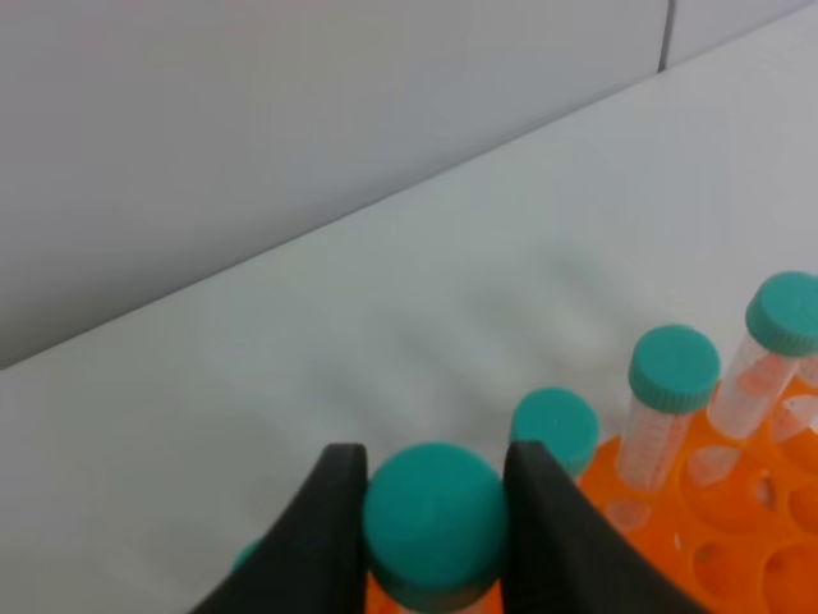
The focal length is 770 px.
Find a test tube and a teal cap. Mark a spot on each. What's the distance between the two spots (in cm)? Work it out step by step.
Test tube: at (782, 312), depth ≈ 19.4 cm
Teal cap: at (436, 514), depth ≈ 10.3 cm
Gap in the image plane ≈ 9.2 cm
Depth gap = 19.4 - 10.3 = 9.1 cm
Distance = √(gap in the image plane² + depth gap²) = √(9.2² + 9.1²) = 12.9 cm
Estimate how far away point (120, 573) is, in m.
0.292
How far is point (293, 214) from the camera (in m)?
0.389
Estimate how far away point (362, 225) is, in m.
0.384
